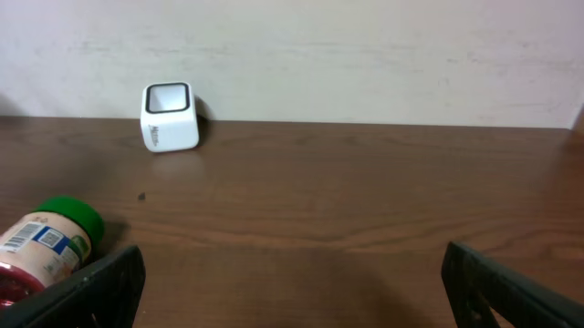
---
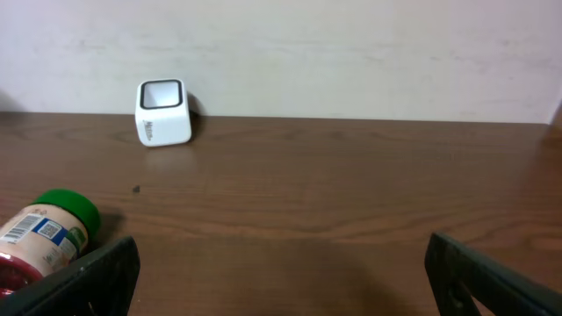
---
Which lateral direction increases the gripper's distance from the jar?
right
